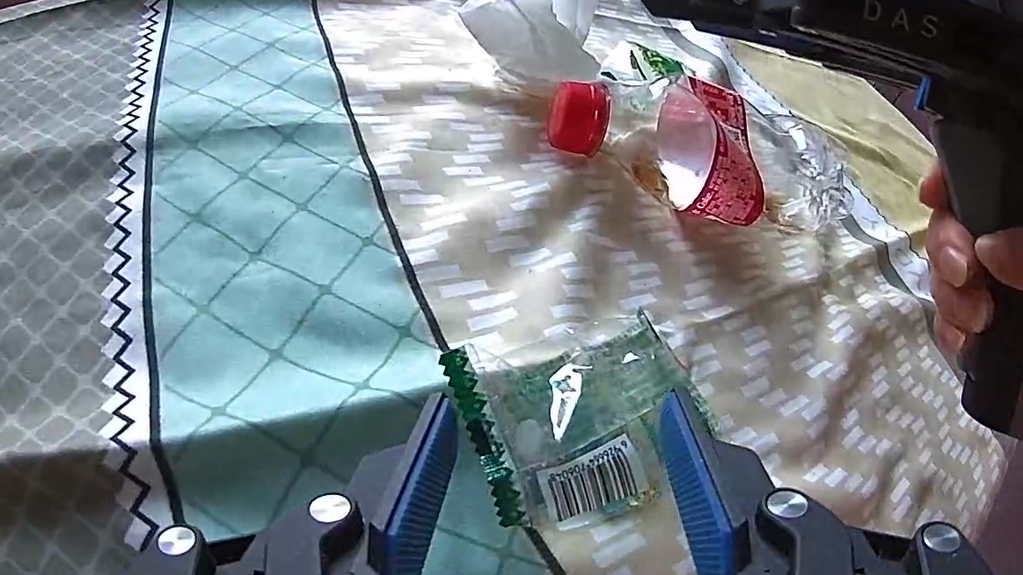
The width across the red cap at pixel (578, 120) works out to 2.4 cm.
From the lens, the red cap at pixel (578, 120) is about 21.4 cm away.
